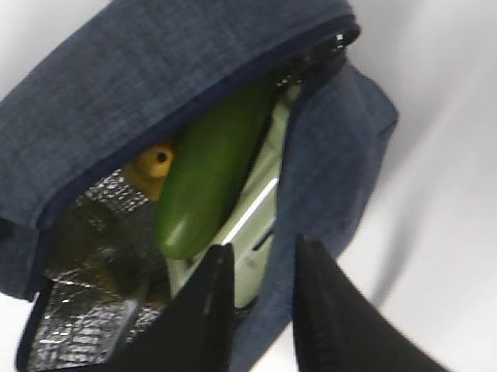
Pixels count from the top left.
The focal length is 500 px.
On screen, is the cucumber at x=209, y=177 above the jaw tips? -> Yes.
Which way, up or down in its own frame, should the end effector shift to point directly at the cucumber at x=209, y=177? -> Down.
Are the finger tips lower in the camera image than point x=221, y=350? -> No.
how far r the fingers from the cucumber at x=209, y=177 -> 14.1 centimetres.
